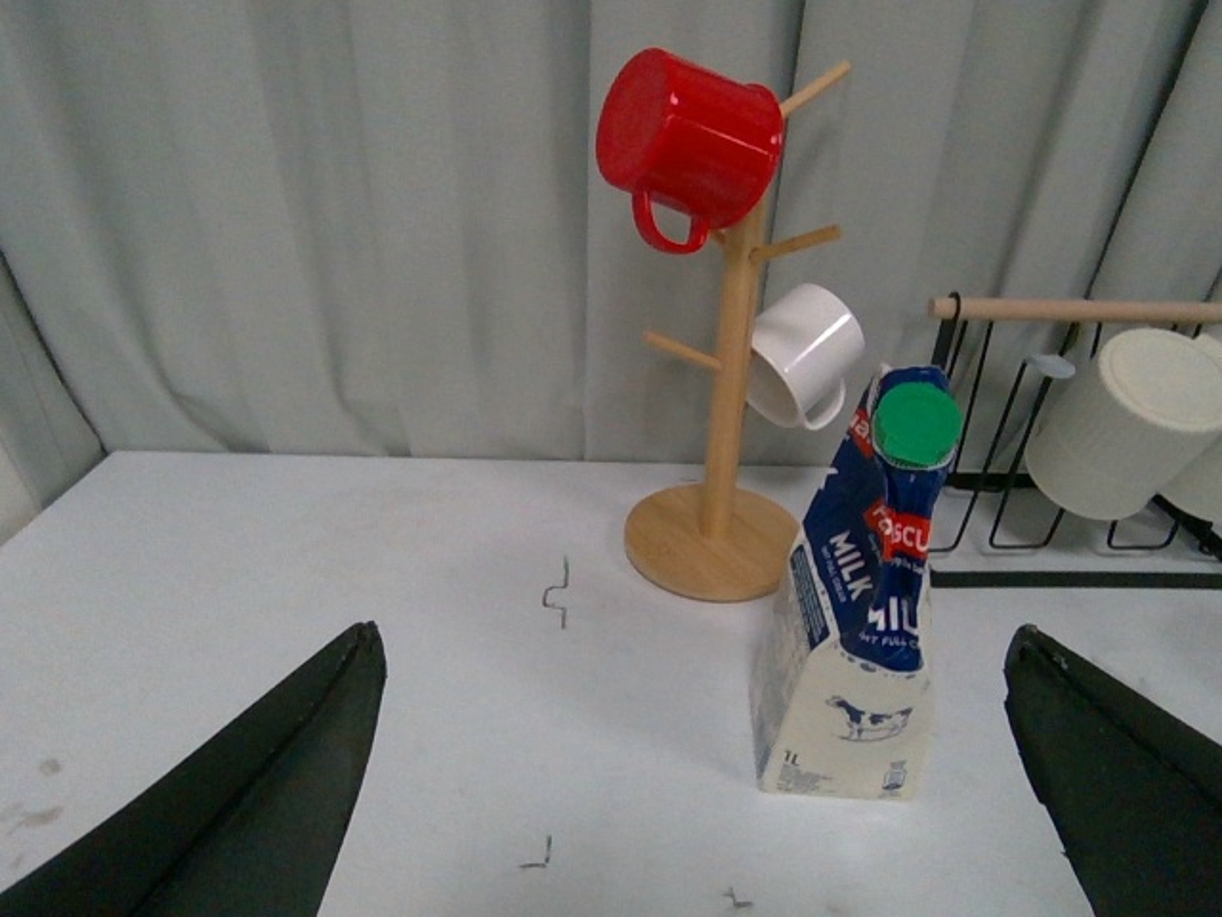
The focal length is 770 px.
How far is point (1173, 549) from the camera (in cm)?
53.4
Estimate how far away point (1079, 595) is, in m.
0.503
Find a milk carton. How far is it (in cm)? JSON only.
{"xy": [860, 612], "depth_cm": 30.3}
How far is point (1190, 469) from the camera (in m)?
0.460
